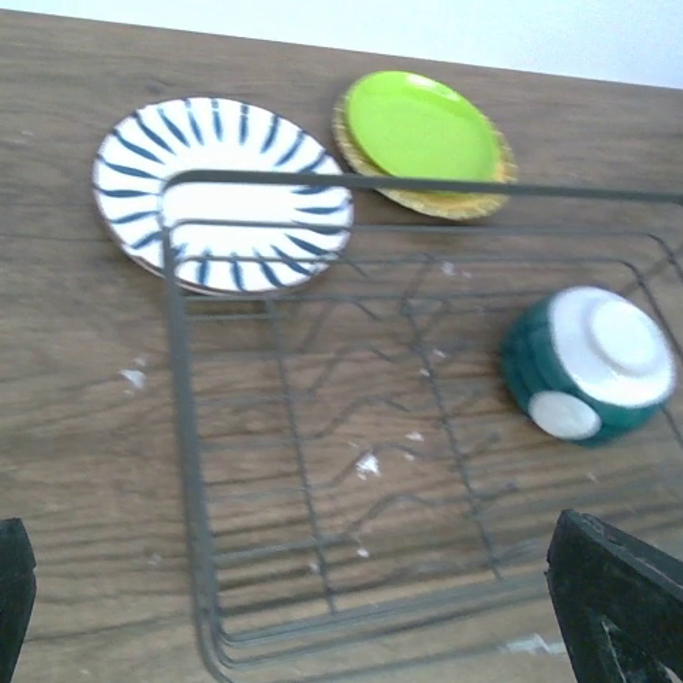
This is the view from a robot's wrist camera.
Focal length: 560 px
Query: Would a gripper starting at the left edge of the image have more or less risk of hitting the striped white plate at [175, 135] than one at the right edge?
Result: more
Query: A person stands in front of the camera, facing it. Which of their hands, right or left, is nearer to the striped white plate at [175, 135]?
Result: right
